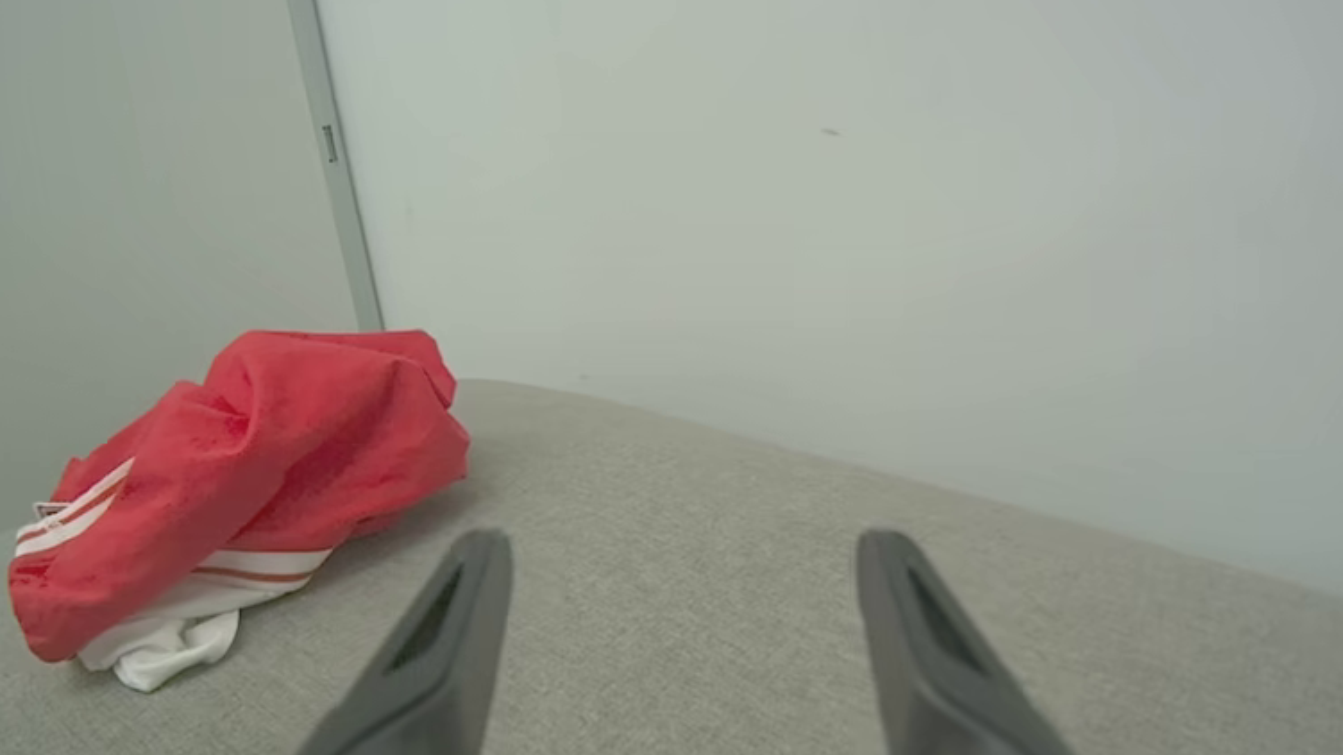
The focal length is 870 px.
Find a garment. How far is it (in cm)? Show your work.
Location: (251, 469)
Edge pixels: (161, 398), (300, 587)
Size in pixels = sqrt((300 - 161)^2 + (587 - 398)^2) = 235 px
Actual size ≈ 9.5 cm
Distance = focal length * actual size / size in pixels = 870 * 9.5 / 235 = 35.2 cm
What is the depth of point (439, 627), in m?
0.093
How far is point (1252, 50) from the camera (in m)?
0.433
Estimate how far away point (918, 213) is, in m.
0.575
